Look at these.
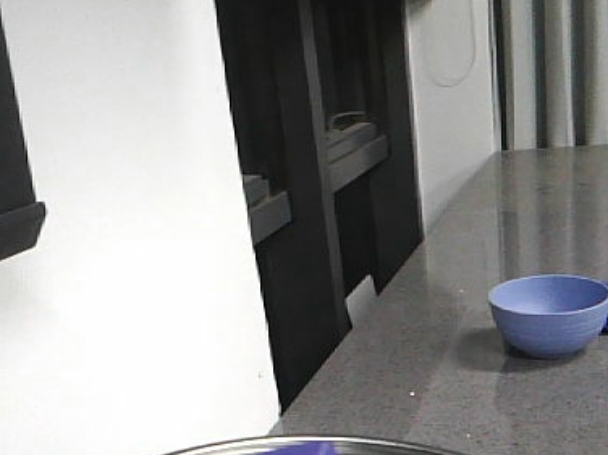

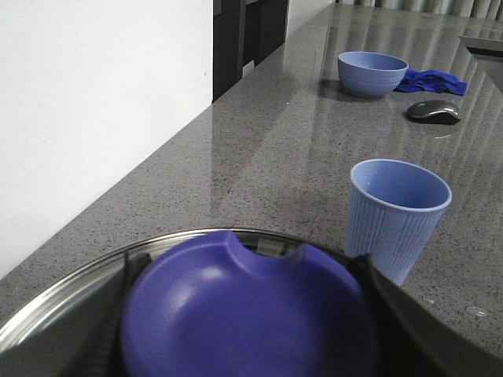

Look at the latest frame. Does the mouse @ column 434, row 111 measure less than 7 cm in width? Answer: yes
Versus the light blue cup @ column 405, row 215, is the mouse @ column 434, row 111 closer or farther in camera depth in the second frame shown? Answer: farther
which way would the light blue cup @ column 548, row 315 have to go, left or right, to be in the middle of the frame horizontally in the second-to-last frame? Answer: left
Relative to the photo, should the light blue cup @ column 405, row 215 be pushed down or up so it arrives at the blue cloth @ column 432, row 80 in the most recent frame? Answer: up
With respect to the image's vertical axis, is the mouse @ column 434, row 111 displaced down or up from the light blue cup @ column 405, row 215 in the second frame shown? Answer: up
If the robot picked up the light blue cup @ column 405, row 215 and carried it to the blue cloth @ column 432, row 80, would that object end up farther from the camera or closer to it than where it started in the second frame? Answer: farther
